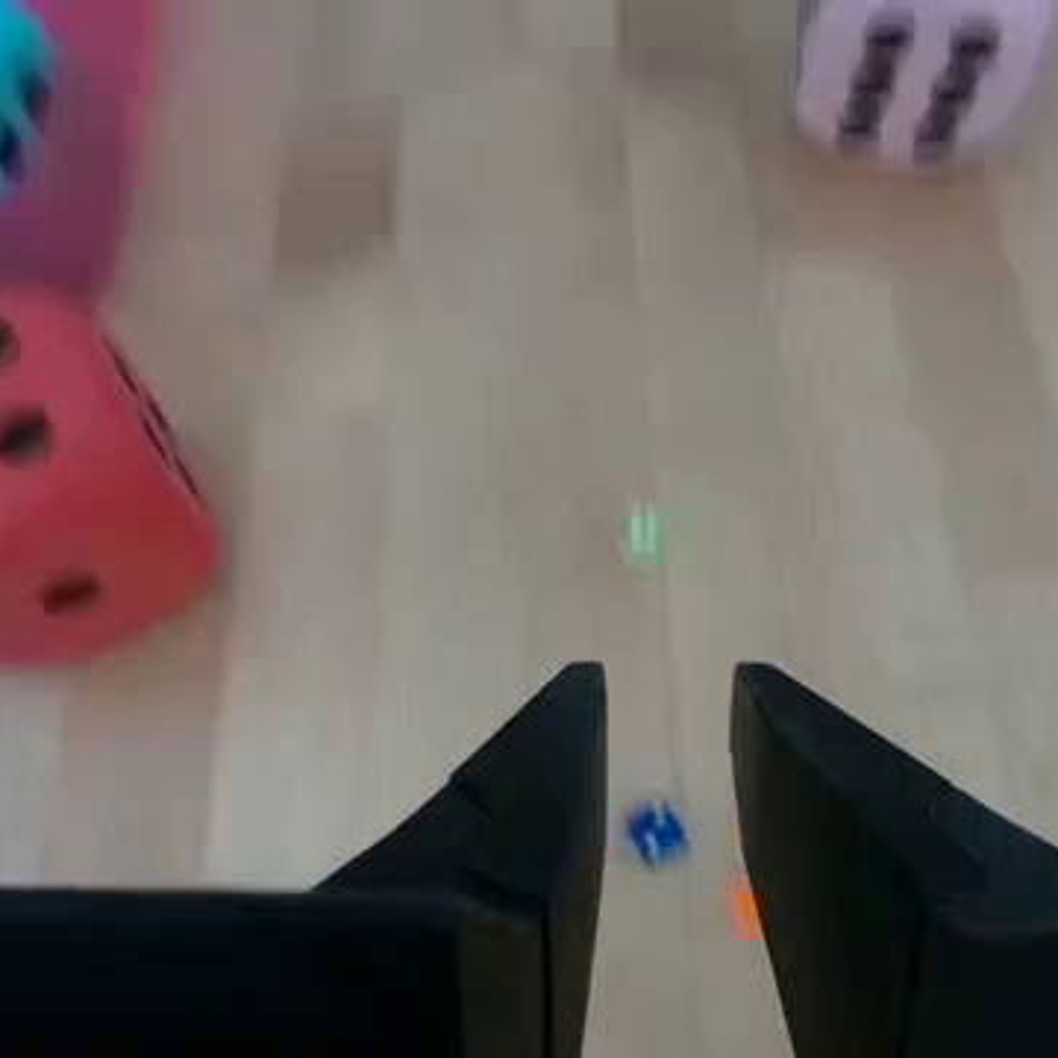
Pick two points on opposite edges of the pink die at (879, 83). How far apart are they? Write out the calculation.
Actual span ~ 8.0 cm
Edges: (797, 83), (1030, 83)
Span in the image = 1030 - 797 = 233 px
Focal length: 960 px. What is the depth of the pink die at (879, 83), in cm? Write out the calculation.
Distance = focal length * actual span / span in the image = 960 * 8.0 / 233 = 33.0 cm
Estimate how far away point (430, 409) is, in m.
0.356
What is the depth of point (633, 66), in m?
0.406
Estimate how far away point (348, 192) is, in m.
0.393
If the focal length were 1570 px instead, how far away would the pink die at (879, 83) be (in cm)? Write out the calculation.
Distance = focal length * actual span / span in the image = 1570 * 8.0 / 233 = 53.9 cm
